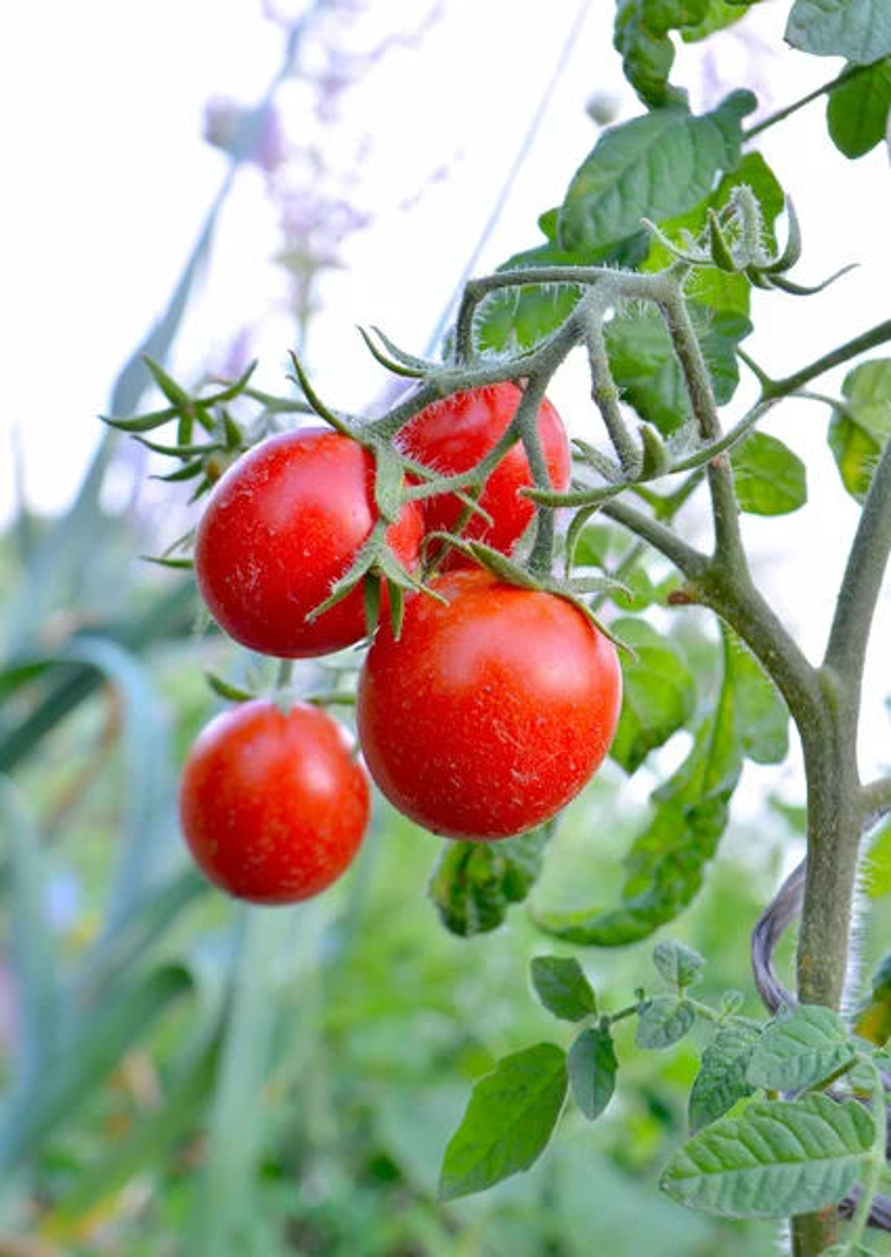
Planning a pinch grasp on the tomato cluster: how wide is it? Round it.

About 6 cm.

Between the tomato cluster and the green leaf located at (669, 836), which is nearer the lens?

The closer one is the tomato cluster.

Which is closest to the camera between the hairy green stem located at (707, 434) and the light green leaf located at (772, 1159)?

It's the light green leaf.

